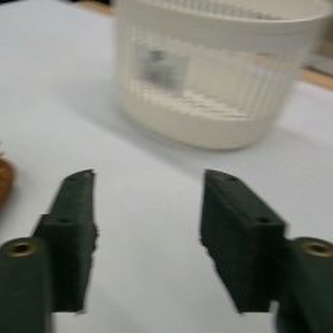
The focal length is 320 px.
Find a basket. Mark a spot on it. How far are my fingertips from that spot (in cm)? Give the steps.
Where the fingertips would meet: pixel (146, 194), depth: about 11.2 cm
Basket: pixel (207, 81), depth: about 21.1 cm
Ahead = object depth - fingertip depth = 21.1 - 11.2 = 9.9 cm
Right of the fingertips: about 4.9 cm
Down from the fingertips: about -6.9 cm
Total distance = sqrt(ahead^2 + right^2 + down^2) = sqrt(9.9^2 + 4.9^2 + (-6.9)^2) = 13.0 cm
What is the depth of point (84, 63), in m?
0.368
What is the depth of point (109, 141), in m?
0.258
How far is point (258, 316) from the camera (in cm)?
15.6
